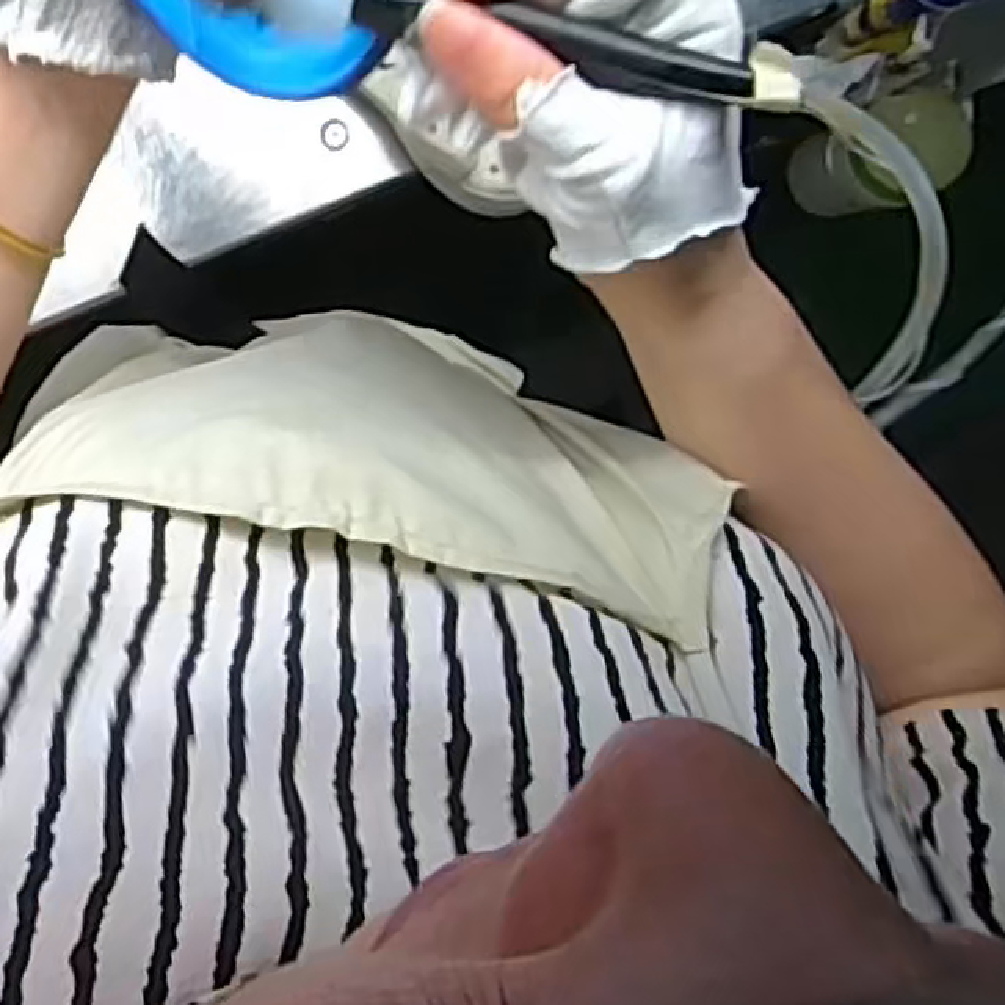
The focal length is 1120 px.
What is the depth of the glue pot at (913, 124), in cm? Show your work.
Edges: (787, 187), (972, 119)
Physical span ≈ 14.3 cm
Span in pixels = sqrt((972 - 787)^2 + (187 - 119)^2) = 197 px
Depth = focal length * physical span / span in pixels = 1120 * 14.3 / 197 = 81.3 cm
